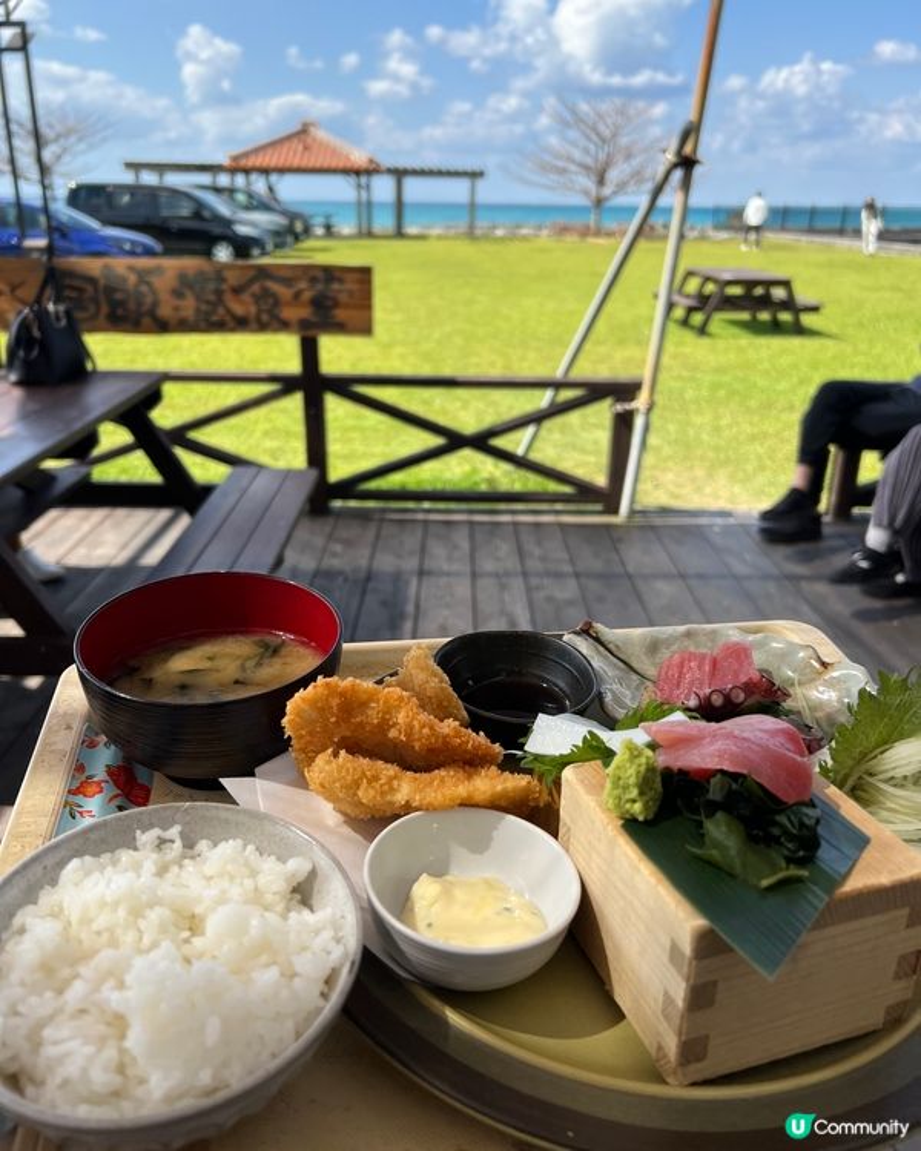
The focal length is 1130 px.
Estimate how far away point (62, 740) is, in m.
0.480
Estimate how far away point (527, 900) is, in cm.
40.8
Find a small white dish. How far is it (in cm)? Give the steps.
Position in the image: (479, 860)
Endpoints: (364, 866), (574, 913)
Span in the image = √((574 − 364)² + (913 − 866)²) = 215 px
True span ≈ 7.8 cm
Distance from the camera = focal length × true span ÷ span in the image = 1130 × 7.8 ÷ 215 = 41.0 cm
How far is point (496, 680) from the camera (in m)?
0.485
